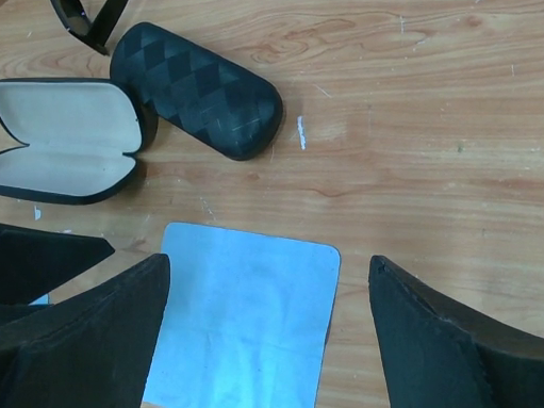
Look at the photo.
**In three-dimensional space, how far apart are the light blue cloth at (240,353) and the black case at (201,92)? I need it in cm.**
18.3

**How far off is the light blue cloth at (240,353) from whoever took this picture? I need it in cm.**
28.6

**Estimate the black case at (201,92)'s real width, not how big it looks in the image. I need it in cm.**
5.7

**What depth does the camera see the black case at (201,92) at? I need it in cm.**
28.9

